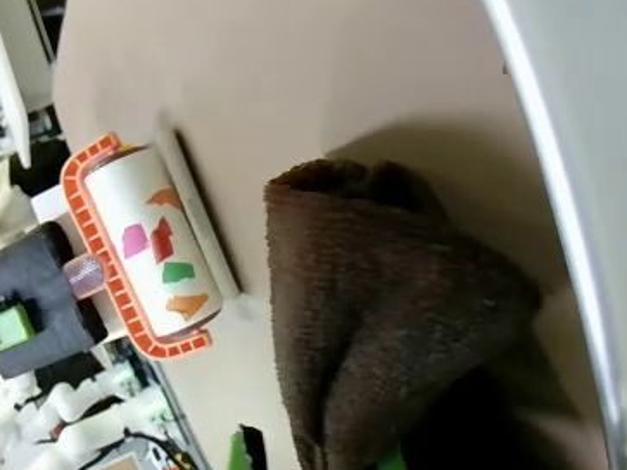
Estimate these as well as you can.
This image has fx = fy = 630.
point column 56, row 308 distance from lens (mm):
384
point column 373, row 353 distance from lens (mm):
129
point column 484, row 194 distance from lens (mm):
160
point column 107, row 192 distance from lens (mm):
337
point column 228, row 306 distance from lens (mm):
419
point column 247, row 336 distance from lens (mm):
404
